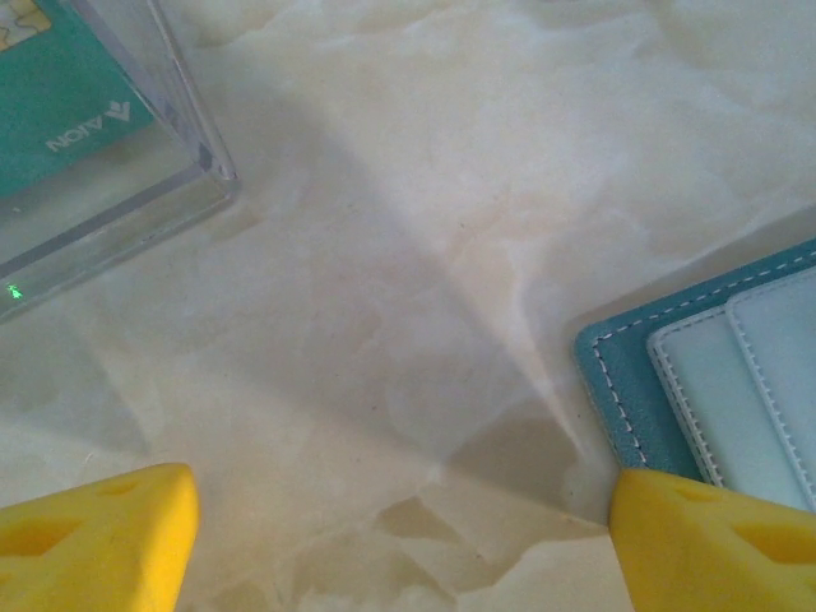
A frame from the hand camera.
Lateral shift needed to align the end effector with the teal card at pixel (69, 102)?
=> Taken left-right from the claw, the teal card at pixel (69, 102) is located 0.064 m to the left.
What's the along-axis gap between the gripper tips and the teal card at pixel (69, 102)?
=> The approach depth from the fingertips to the teal card at pixel (69, 102) is about 0.032 m.
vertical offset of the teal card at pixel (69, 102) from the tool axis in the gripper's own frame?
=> In the gripper's frame, the vertical correction needed to align with the teal card at pixel (69, 102) is 0.066 m up.
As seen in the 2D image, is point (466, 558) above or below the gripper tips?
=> Point (466, 558) appears below the gripper tips in the 2D image.
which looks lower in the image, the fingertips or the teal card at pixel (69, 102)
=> In the image, the fingertips appear lower than the teal card at pixel (69, 102).
